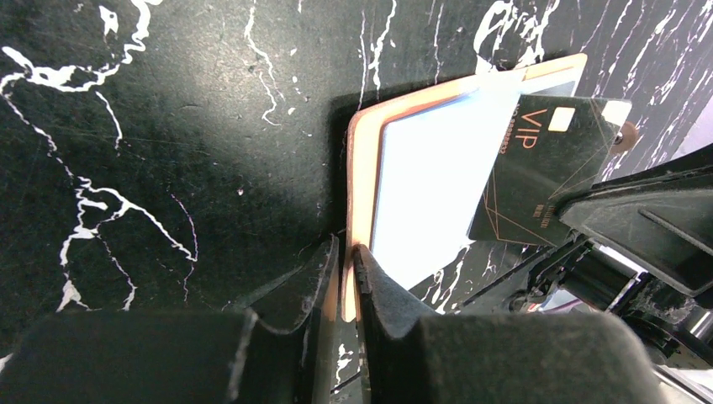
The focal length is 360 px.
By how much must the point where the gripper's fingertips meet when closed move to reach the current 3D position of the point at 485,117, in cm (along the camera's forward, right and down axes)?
(0.9, 6.2, -5.6)

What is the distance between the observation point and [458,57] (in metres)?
0.141

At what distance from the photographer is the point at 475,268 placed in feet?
0.892

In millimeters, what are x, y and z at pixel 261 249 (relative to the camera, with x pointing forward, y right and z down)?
(131, -32, 16)

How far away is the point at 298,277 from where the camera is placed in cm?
10.4

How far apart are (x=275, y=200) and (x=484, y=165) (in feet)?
0.356

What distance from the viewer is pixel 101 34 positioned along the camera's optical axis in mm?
73

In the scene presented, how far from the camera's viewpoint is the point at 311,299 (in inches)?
3.42

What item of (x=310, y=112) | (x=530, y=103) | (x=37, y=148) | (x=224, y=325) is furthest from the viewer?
(x=530, y=103)

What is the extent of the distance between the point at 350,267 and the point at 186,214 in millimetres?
72

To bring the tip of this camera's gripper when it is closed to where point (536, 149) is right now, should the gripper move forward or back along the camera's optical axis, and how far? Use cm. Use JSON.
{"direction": "forward", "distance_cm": 2.6}

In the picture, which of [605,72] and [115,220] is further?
[605,72]

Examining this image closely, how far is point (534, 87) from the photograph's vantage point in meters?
0.174

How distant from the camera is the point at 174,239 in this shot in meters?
0.107

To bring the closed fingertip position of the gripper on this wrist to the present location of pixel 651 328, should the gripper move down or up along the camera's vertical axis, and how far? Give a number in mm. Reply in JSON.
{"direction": "down", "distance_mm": 104}

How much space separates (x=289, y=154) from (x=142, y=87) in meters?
0.046

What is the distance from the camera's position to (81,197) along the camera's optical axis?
3.40 inches

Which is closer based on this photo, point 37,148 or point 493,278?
point 37,148

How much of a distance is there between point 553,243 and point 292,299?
176 millimetres

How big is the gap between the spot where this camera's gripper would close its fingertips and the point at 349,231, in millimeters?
10

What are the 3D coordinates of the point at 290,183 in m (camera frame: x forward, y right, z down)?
(0.123, -0.020, -0.007)

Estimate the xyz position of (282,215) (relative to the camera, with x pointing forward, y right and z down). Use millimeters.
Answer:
(129, -24, 3)

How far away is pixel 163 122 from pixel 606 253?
0.485 meters

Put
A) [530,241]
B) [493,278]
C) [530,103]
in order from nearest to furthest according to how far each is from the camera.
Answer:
[530,103] < [530,241] < [493,278]

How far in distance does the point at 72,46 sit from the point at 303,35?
53 mm

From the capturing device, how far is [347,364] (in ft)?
0.735

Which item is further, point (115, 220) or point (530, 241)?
point (530, 241)
